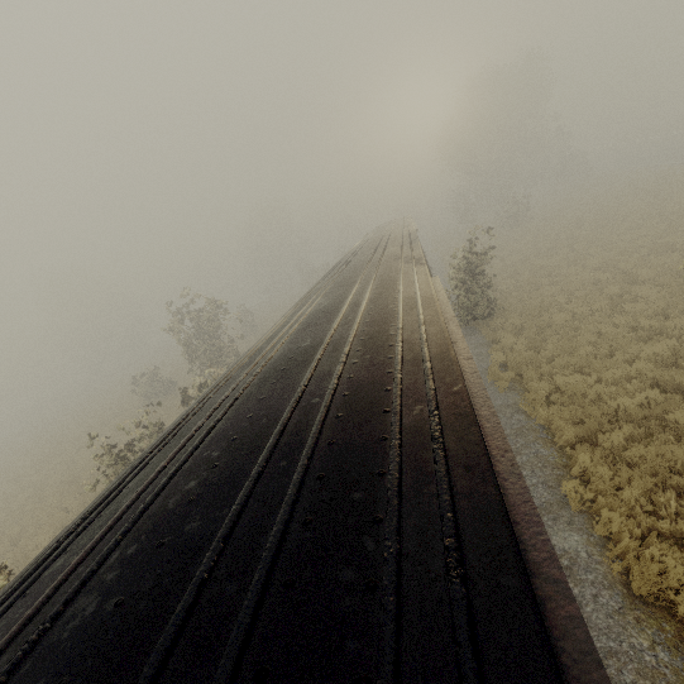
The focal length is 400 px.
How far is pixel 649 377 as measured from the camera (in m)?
10.5

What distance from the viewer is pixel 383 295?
6247mm

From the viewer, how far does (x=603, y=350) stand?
496 inches

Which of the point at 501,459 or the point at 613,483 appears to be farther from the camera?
the point at 613,483

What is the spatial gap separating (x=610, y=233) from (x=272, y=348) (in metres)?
24.9

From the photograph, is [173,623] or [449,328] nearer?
[173,623]

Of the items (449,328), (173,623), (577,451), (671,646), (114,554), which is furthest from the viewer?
(577,451)

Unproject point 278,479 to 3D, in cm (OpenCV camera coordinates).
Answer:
(-37, 80, 236)

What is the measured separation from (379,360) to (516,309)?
52.5ft

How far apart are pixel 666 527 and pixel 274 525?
8003 millimetres

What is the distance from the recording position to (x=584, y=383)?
36.6 feet

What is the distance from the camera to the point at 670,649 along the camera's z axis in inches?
216

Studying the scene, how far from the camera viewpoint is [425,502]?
1.93 metres

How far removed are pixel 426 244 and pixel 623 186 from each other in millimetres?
20234

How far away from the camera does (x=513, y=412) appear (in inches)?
437

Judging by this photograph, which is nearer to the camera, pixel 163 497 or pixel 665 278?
pixel 163 497

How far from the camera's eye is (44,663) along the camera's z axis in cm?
169

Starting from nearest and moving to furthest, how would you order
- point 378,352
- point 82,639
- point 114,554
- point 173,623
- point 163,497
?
point 173,623
point 82,639
point 114,554
point 163,497
point 378,352
